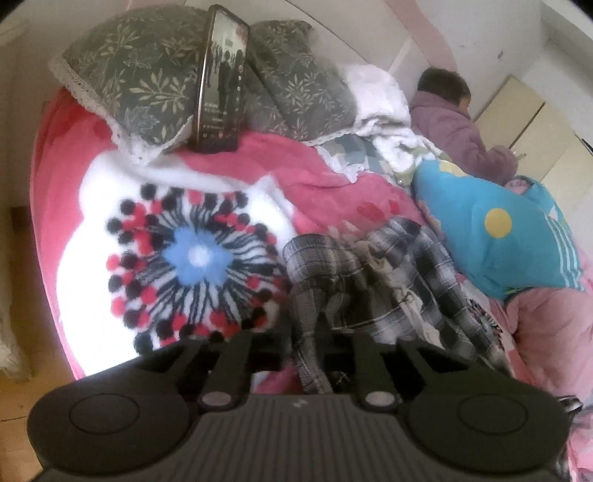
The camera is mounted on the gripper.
- distance to the point at (355, 220) minus distance to the point at (284, 306) (meters): 0.177
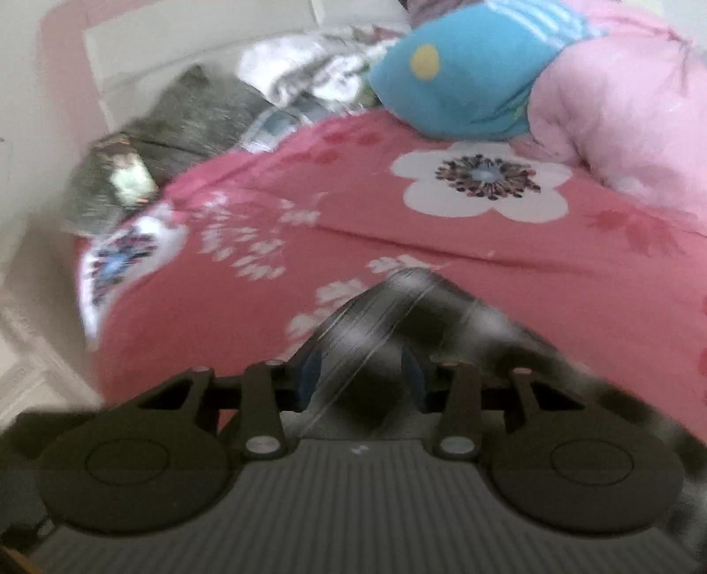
- distance to the point at (301, 24) minus distance to the point at (292, 339) (meters): 0.520
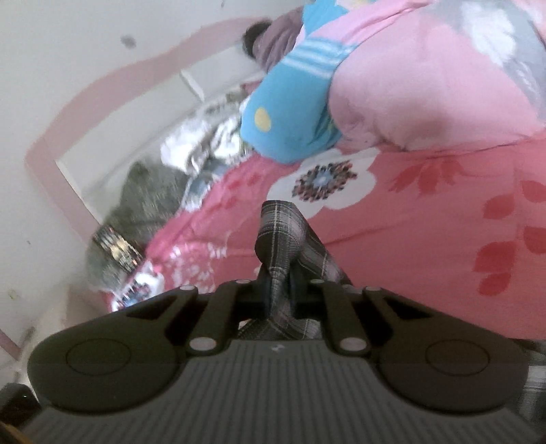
- distance to the point at (138, 277) minus distance to the point at (425, 84) (meters): 0.214
